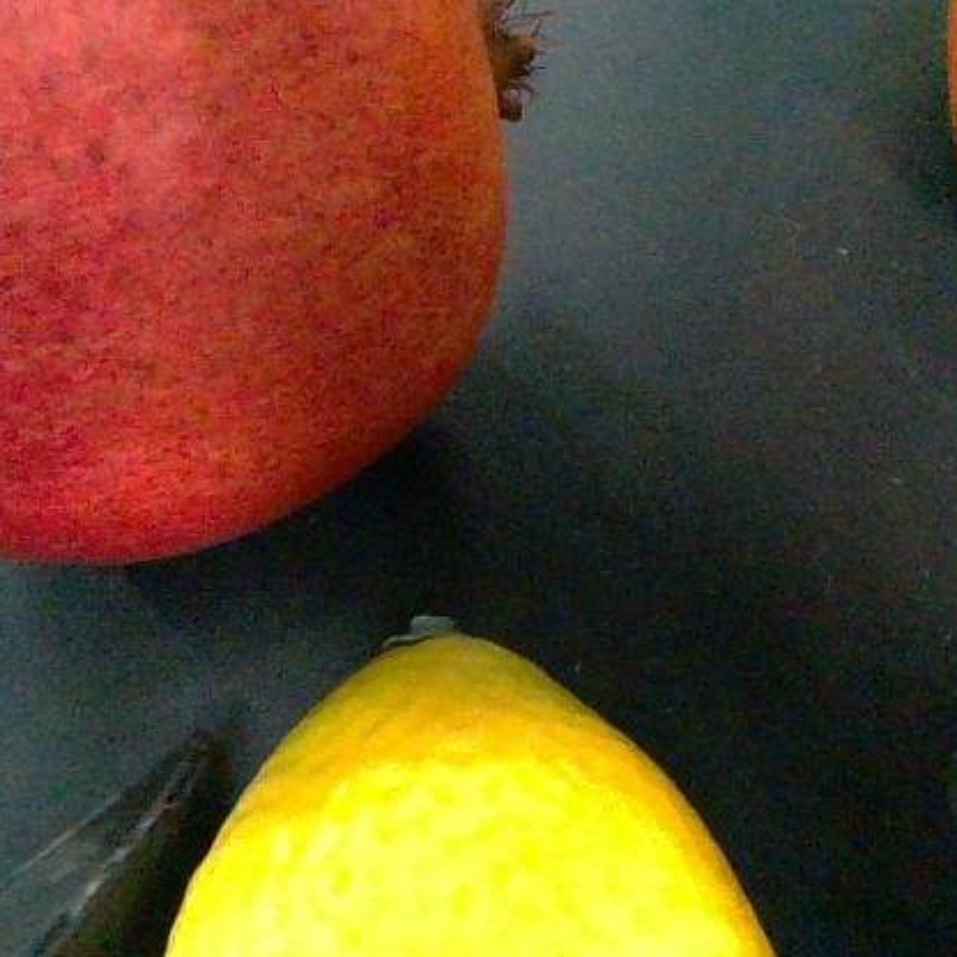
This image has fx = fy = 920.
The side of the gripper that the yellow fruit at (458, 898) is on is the left.
